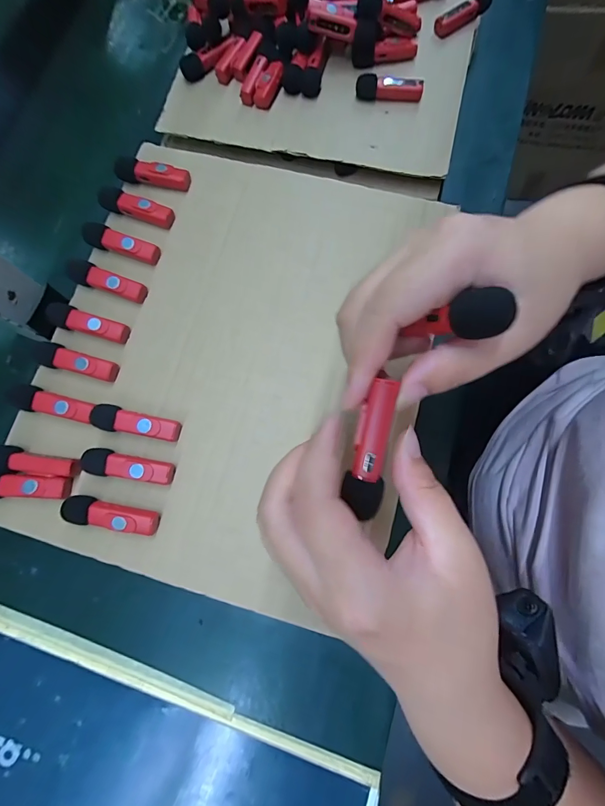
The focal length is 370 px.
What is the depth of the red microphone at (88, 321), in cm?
29.6
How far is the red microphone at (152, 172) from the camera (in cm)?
33.0
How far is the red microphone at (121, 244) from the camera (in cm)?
31.4
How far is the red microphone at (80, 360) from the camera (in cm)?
29.1
